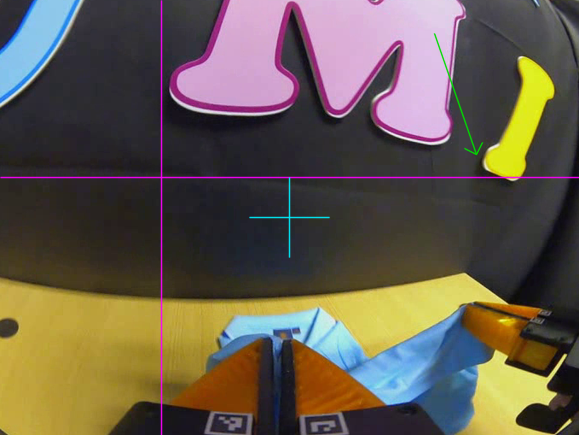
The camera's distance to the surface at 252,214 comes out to 304 mm.
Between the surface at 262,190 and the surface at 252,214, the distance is 35 mm.
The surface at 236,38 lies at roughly 193 mm from the camera.
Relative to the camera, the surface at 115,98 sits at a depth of 189 mm.
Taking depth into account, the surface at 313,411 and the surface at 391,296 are 451 mm apart.
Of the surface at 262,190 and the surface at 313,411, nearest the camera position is the surface at 313,411.
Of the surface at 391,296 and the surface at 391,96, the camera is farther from the surface at 391,296.
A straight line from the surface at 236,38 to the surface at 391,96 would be 178 mm long.
